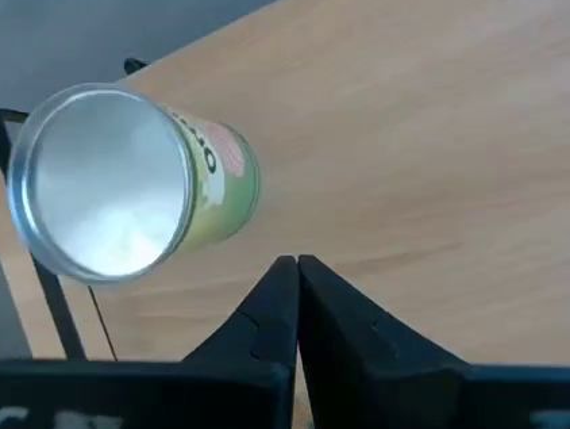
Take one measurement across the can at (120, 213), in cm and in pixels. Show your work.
Physical span: about 6.3 cm
Edge pixels: (95, 282), (160, 105)
Span in the image = sqrt((160 - 95)^2 + (282 - 105)^2) = 189 px
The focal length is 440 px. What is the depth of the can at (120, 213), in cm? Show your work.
Distance from the camera = focal length * physical span / span in the image = 440 * 6.3 / 189 = 14.7 cm
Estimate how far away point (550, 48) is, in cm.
19.6
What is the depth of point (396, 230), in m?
0.216
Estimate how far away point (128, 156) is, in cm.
14.7
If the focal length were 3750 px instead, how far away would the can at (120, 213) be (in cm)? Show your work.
Distance from the camera = focal length * physical span / span in the image = 3750 * 6.3 / 189 = 125.0 cm
